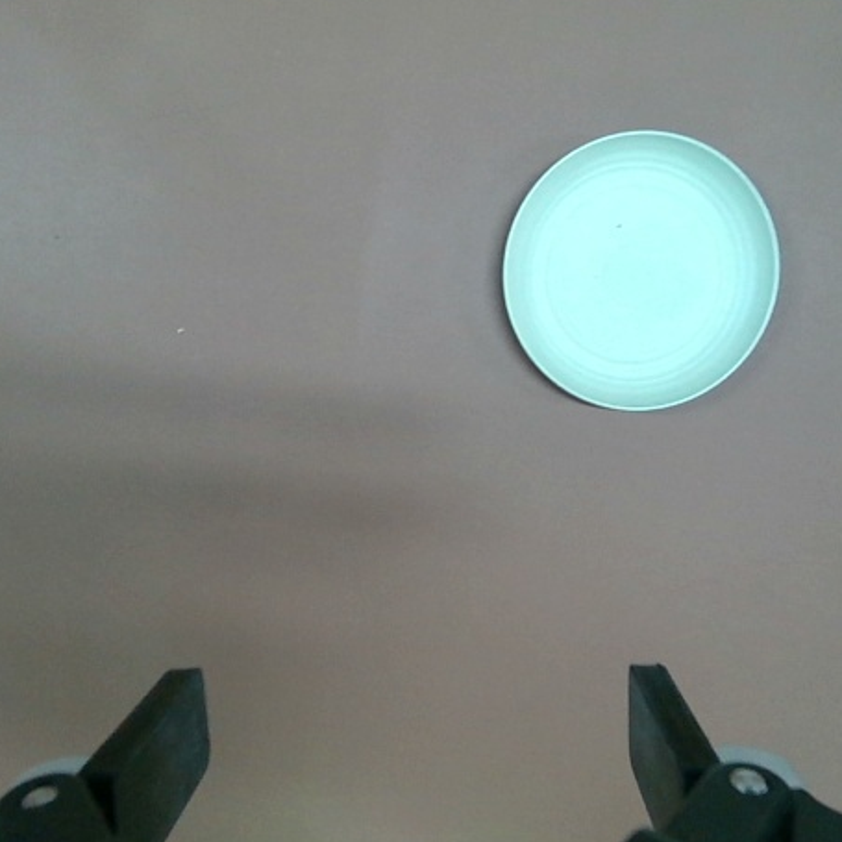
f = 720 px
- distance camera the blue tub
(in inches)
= No blue tub visible.
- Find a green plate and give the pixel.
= [641, 269]
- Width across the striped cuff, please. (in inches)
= Not in the image.
